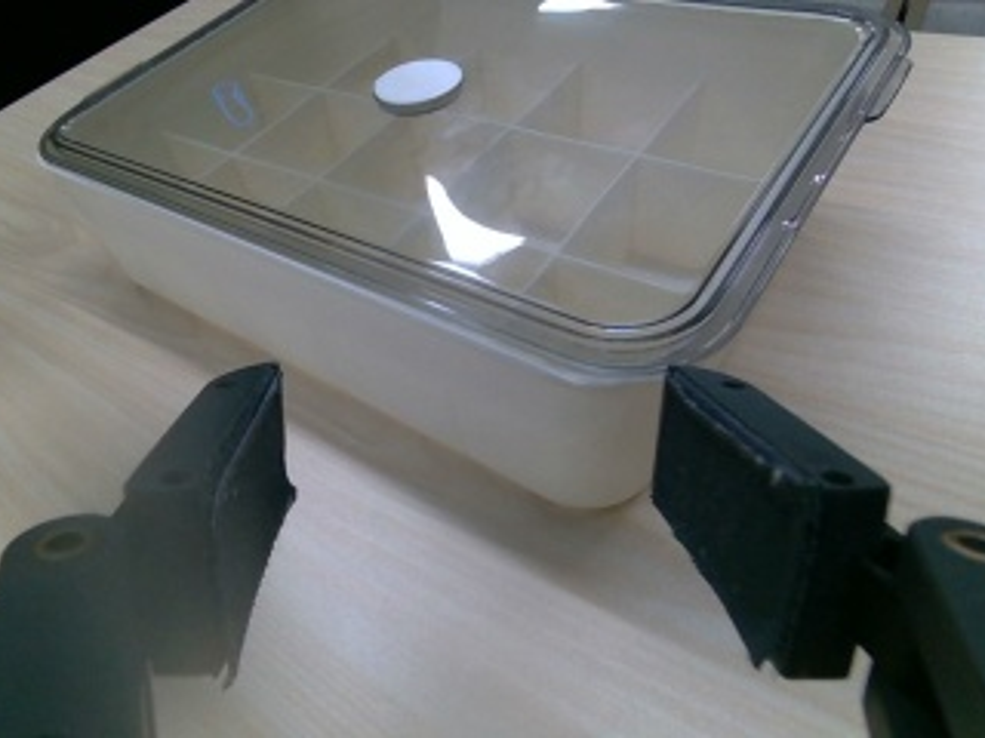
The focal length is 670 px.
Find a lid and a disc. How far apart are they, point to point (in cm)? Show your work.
Lid: pixel (484, 152), depth ≈ 27.3 cm
Disc: pixel (420, 84), depth ≈ 25.7 cm
Gap across the image ≈ 3.4 cm
Depth gap = 27.3 - 25.7 = 1.6 cm
Total distance = sqrt(gap across the image^2 + depth gap^2) = sqrt(3.4^2 + 1.6^2) = 3.8 cm
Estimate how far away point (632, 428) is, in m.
0.174
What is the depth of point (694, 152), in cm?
30.1
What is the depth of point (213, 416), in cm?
8.4
